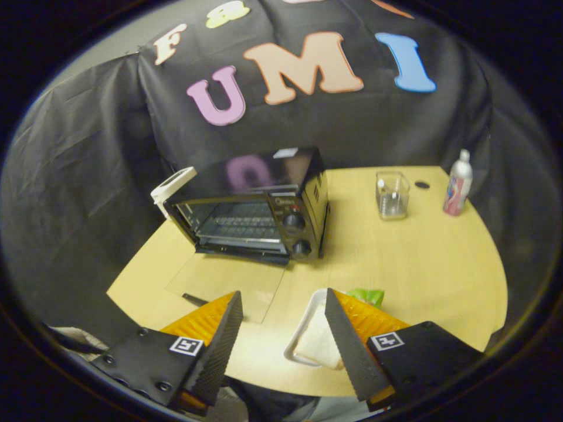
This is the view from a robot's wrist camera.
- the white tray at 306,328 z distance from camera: 26.5cm
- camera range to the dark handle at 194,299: 31.8cm
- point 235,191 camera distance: 32.9cm
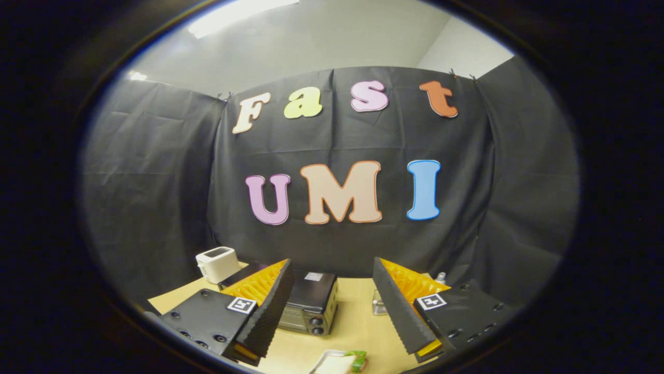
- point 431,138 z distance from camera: 67.8cm
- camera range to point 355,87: 73.9cm
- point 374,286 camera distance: 69.0cm
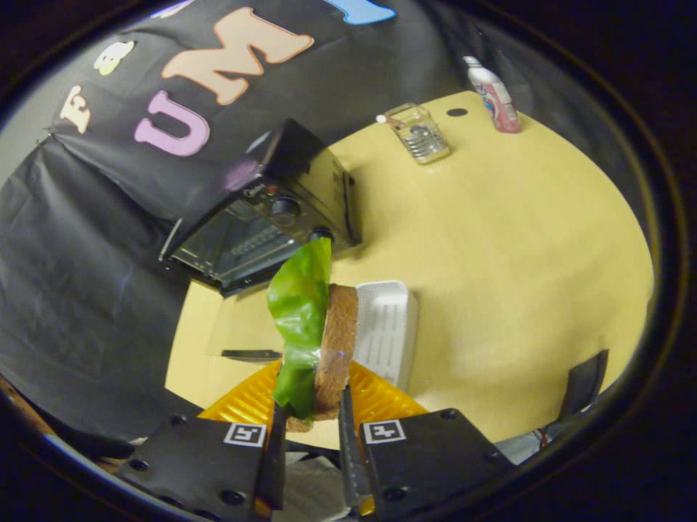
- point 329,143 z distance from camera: 67.0cm
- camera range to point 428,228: 33.0cm
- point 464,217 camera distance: 30.4cm
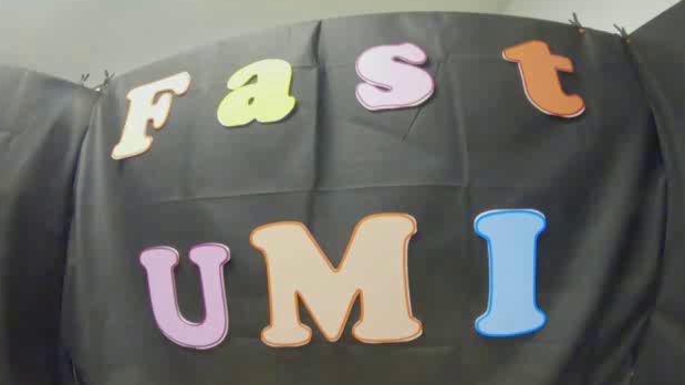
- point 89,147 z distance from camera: 106.4cm
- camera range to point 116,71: 116.0cm
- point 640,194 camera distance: 68.1cm
